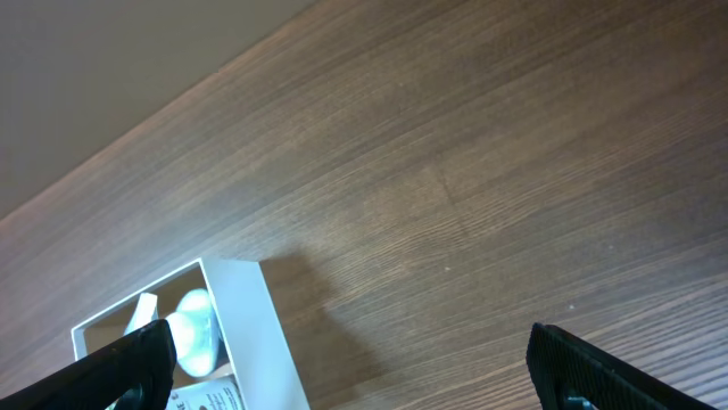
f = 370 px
Of the point at (280, 357) and the point at (79, 160), the one in front from the camera's view is the point at (280, 357).
Of the point at (79, 120) and the point at (603, 272), the one in front from the camera's view is the point at (603, 272).
Of the point at (159, 72) and the point at (554, 286), the one in front from the camera's view is the point at (554, 286).
Along the camera's viewing axis, the point at (292, 313) is 0.43 metres out.
